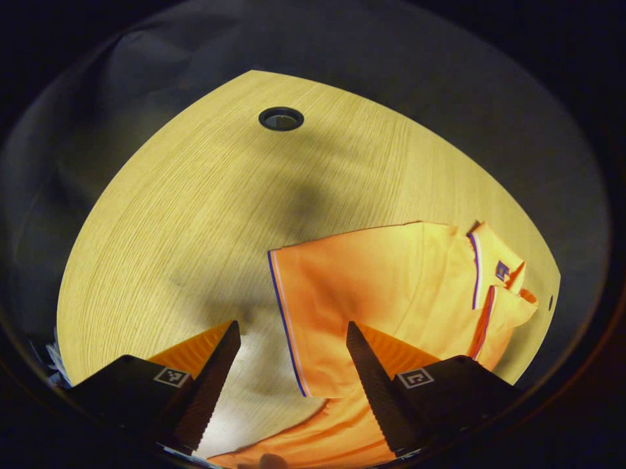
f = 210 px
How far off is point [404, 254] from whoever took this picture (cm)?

19.6 cm

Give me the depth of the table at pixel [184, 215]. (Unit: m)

0.168 m

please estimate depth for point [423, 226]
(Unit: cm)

21.1 cm

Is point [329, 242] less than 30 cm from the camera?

Yes

